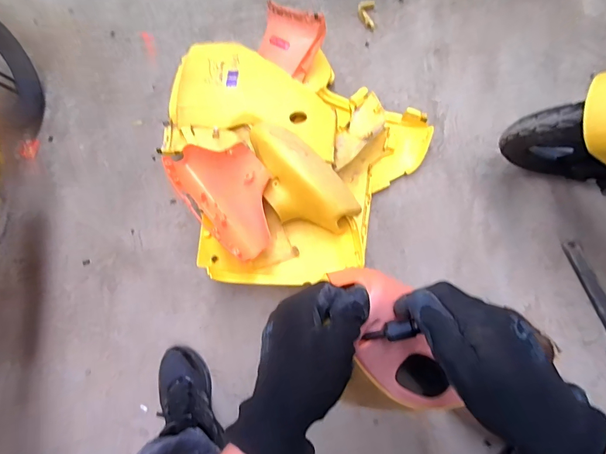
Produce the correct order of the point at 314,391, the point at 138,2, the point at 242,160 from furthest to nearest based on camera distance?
the point at 138,2, the point at 242,160, the point at 314,391

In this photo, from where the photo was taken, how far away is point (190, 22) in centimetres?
116.5

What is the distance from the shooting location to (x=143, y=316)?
2.650 feet

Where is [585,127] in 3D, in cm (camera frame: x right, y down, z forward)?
(44.8, -15.8, 55.3)

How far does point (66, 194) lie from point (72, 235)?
0.133m

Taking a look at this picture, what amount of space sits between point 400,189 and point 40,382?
0.955m

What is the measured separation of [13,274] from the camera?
0.870m

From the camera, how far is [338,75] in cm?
108.2

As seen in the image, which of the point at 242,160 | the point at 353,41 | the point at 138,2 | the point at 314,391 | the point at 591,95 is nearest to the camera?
the point at 314,391

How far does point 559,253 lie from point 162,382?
3.028 feet

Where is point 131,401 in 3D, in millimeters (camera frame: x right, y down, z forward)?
(-364, 372, 741)

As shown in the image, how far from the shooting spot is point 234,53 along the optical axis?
37.11 inches

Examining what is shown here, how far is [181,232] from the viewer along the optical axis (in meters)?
0.884

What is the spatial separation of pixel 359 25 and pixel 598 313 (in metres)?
1.014

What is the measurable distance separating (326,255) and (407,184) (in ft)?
1.092

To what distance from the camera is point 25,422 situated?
29.81 inches

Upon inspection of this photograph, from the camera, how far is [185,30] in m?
1.156

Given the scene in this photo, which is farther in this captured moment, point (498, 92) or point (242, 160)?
point (498, 92)

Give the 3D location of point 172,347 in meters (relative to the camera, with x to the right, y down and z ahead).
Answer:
(-0.279, 0.256, 0.743)

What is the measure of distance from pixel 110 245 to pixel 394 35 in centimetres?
105.0

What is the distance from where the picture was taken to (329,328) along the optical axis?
0.887 feet

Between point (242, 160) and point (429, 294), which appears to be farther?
point (242, 160)

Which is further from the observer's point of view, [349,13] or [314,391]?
[349,13]
